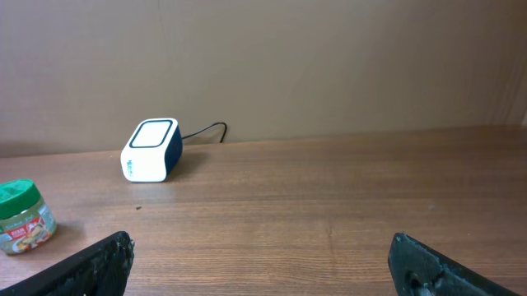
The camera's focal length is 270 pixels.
Measured left/right from the fingertips, the jar at pixel [28, 225] sits 0.315 meters to the left.
Depth-wise, along the approach, the jar at pixel [28, 225] lies in front of the fingers by 0.206 meters.
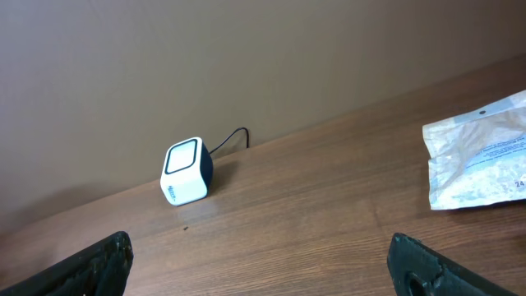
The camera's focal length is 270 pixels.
Measured left/right from the fingertips, the bag at pixel [475, 141] sits 0.260 meters to the right.
Depth-wise, along the approach, the bag at pixel [475, 141] lies in front of the fingers by 0.226 meters.
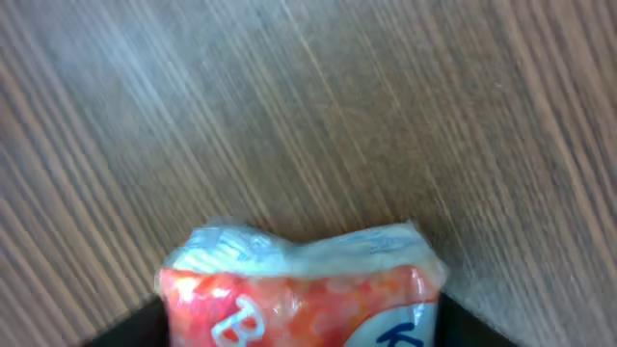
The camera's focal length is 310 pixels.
Measured left/right from the fingertips, the bag at pixel [260, 290] sits 0.009 meters to the left.
